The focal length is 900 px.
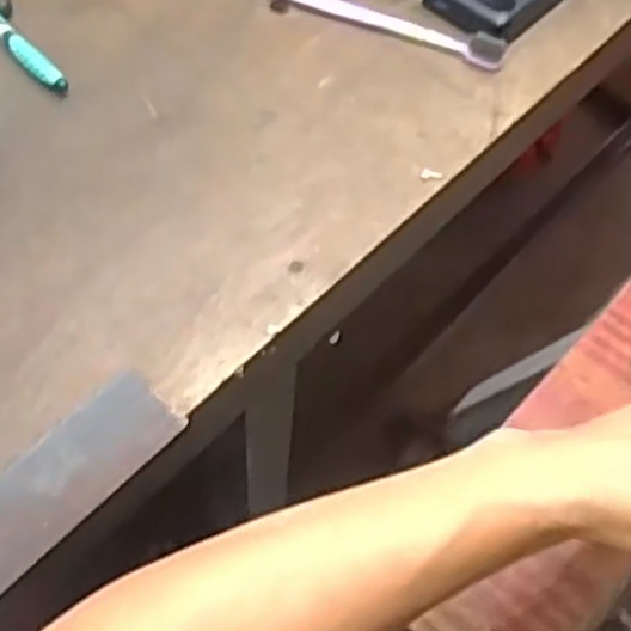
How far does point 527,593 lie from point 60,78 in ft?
1.390

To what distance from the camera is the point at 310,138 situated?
22.94 inches

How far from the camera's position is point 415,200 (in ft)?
1.862

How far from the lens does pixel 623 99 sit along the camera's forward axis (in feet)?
4.790

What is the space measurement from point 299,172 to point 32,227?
0.556 ft

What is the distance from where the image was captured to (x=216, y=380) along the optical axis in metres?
0.498

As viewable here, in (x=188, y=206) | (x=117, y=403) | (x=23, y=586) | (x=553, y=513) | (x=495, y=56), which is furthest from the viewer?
(x=495, y=56)

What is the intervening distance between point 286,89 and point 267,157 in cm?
6.0

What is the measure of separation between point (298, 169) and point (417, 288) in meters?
0.666

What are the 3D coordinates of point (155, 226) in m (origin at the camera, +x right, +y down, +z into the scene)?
(-0.097, -0.054, 0.539)

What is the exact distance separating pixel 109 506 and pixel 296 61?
0.327m

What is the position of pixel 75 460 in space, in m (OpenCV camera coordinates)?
(-0.125, 0.075, 0.466)

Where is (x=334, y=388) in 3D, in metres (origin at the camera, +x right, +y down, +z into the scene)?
(0.021, 0.088, 1.111)

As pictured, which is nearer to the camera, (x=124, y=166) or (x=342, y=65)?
(x=124, y=166)

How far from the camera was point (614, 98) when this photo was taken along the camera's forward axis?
1460mm

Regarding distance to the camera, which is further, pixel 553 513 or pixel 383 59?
pixel 383 59

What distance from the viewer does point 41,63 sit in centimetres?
59.1

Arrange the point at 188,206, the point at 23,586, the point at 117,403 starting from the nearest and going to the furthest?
the point at 23,586, the point at 117,403, the point at 188,206

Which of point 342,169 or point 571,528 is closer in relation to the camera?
point 571,528

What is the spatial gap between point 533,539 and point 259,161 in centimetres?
30.6

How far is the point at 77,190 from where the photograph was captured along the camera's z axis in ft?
1.785

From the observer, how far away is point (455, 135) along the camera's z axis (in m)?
0.591

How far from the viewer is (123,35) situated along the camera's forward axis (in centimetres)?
61.4
